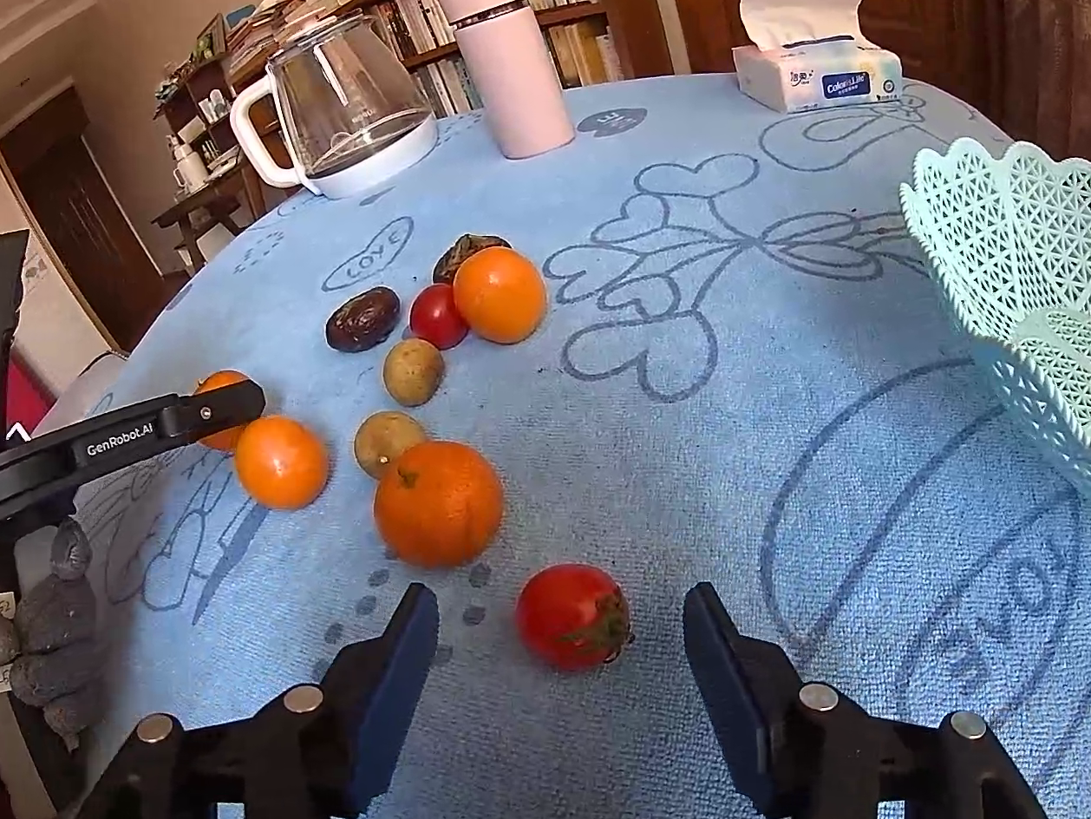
Does the orange @ [439, 501] fail to be farther from the lens than the red cherry tomato @ [434, 317]? yes
Suppose the gripper picks items starting from the bottom of the frame and working up. Which of the red cherry tomato @ [434, 317] or the orange @ [439, 501] does it pick second? the red cherry tomato
